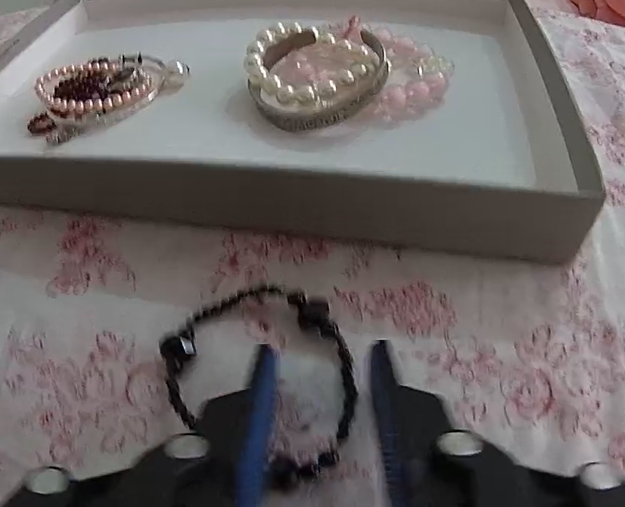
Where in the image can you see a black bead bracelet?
(346, 378)

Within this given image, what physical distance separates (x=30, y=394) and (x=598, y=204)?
194 mm

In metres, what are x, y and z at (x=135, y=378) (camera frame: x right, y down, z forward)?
(-0.056, 0.039, 0.135)

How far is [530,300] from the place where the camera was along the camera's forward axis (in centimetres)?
14.4

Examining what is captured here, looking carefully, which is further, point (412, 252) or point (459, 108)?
point (459, 108)

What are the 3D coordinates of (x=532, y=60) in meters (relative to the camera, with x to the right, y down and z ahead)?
(0.113, -0.099, 0.207)

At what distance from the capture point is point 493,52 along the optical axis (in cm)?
24.2

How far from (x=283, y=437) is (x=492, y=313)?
0.248ft

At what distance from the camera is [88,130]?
216 mm

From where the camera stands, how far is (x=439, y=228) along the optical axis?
14.6cm

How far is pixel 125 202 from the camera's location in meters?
0.165

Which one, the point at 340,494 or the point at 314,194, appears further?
the point at 314,194

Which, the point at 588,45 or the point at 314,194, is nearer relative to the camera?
the point at 314,194

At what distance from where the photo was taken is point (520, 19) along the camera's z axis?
227mm

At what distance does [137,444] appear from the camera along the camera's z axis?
12.2 cm

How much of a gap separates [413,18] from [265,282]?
211 millimetres

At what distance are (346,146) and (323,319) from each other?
3.29 inches

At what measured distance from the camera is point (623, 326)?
0.437 ft
